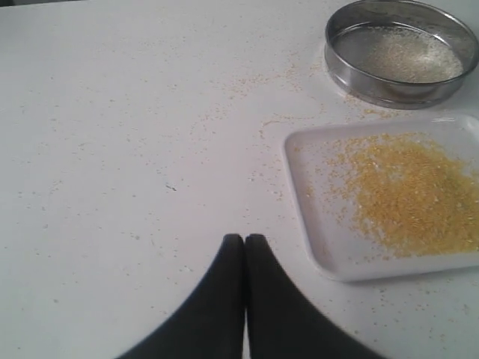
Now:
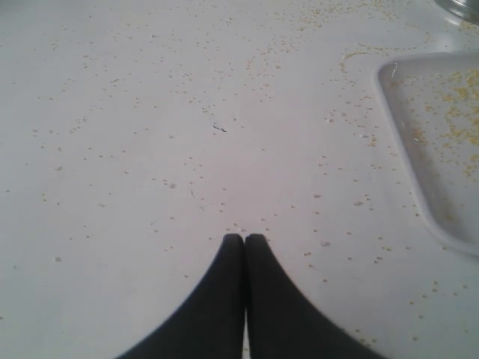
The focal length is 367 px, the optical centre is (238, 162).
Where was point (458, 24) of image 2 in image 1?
[344, 96]
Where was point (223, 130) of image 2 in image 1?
[174, 189]
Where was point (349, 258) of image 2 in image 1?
hidden
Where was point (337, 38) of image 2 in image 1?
[258, 107]
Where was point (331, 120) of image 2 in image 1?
[252, 179]
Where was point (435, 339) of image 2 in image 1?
hidden
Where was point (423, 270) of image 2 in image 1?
[305, 290]
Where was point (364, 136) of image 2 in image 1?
[274, 192]
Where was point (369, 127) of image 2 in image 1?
[278, 185]
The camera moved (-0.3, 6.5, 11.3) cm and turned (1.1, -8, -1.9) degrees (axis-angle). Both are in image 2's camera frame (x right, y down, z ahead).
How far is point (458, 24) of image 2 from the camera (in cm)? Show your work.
In image 1: (344, 96)
Lens distortion: small
Corrected for the turn = (344, 96) rotated by (-1.1, 8, 1.9) degrees = (404, 105)
Parallax in y = 105 - 24 = 81 px
Pixels from centre = 105 - 162 = -57 px
Depth = (focal length × move down - pixels from centre × move ahead) / parallax = (367 × 6.5 - (-57) × 11.3) / 81 = (2385.5 - (-644.1)) / 81 = 3029.6 / 81 = 37.4 cm
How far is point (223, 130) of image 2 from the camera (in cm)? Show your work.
In image 1: (174, 189)
Lens distortion: small
Corrected for the turn = (174, 189) rotated by (-1.1, 8, 1.9) degrees = (225, 194)
Parallax in y = 194 - 130 = 64 px
Pixels from centre = 194 - 162 = 32 px
Depth = (focal length × move down - pixels from centre × move ahead) / parallax = (367 × 6.5 - 32 × 11.3) / 64 = (2385.5 - 361.6) / 64 = 2023.9 / 64 = 31.6 cm
